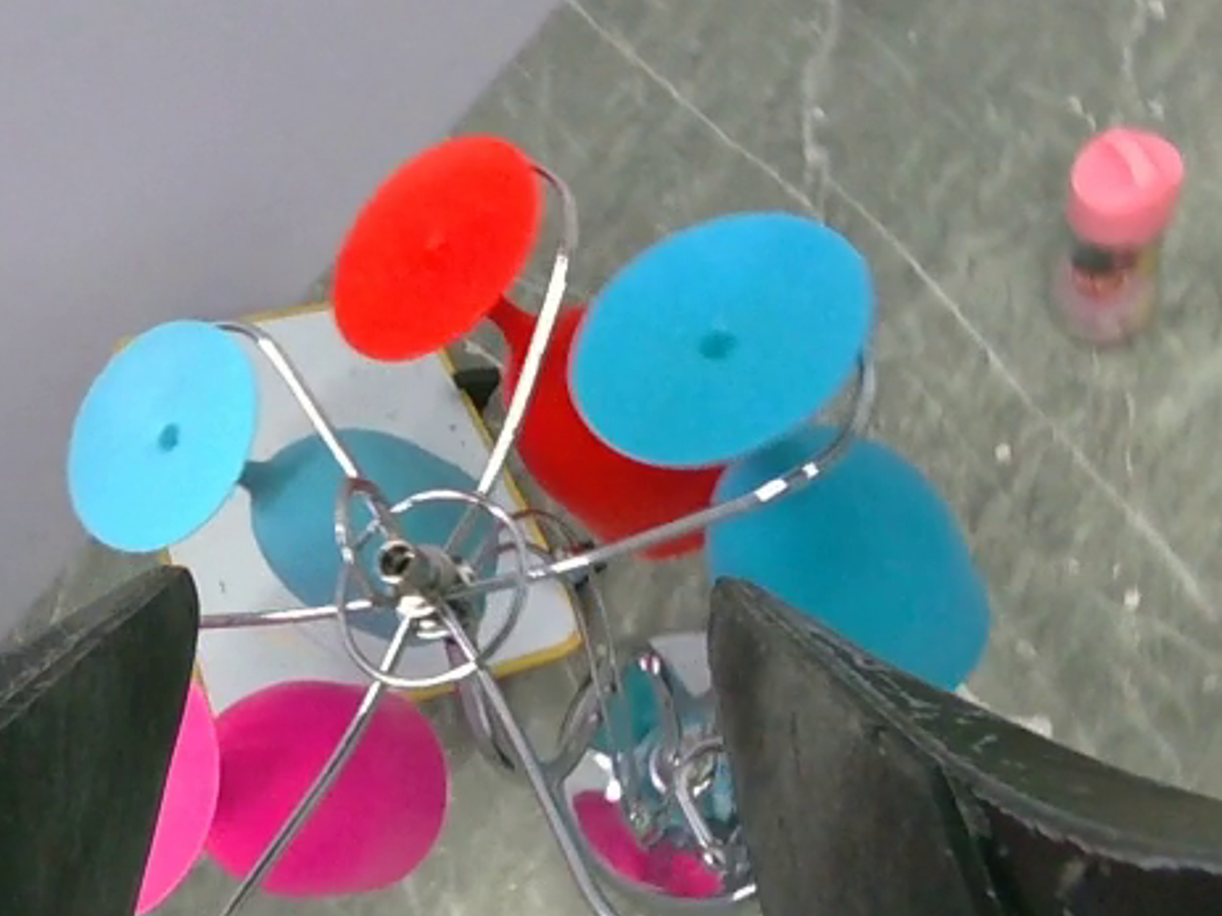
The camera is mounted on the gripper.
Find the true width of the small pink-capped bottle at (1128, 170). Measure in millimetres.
40

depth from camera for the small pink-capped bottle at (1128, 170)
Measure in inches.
17.2

